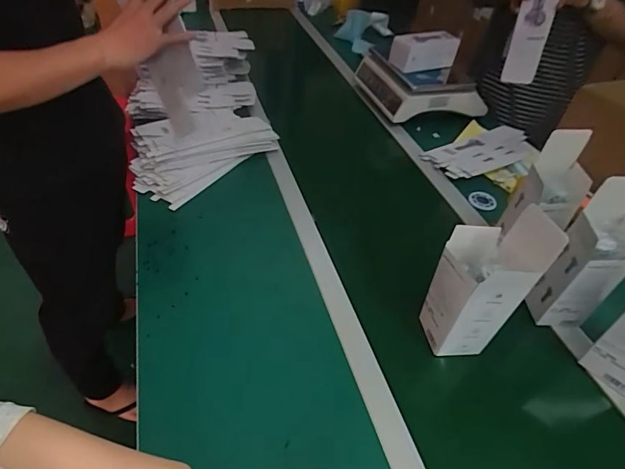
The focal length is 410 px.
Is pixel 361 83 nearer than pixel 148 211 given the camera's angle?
No

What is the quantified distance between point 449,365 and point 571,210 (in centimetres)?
35.6

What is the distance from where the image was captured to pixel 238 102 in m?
1.074

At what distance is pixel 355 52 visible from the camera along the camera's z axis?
60.26 inches

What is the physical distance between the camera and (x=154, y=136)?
0.885 meters

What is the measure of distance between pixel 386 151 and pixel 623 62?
2.110 ft

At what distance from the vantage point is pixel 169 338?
610mm

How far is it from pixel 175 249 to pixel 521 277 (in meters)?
0.538

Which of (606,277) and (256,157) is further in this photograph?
(256,157)

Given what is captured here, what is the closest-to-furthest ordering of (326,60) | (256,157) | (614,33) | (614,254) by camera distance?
(614,254) → (256,157) → (614,33) → (326,60)

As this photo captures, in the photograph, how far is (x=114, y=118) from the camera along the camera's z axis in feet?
2.699

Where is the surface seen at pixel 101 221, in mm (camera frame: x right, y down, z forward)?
(-544, -33, 1007)

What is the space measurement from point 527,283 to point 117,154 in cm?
84.1

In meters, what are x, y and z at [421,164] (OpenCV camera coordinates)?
(0.258, -0.170, 1.011)

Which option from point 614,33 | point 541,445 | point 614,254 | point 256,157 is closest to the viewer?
point 614,254

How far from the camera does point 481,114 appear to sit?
1.162 meters

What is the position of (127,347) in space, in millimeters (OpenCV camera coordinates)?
(-619, 376, 1316)

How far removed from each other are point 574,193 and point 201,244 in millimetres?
626

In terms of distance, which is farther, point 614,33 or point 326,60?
point 326,60

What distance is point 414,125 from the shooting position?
3.750 ft

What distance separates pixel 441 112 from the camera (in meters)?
1.135

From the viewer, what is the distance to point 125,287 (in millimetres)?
1454

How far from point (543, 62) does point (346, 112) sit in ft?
1.845
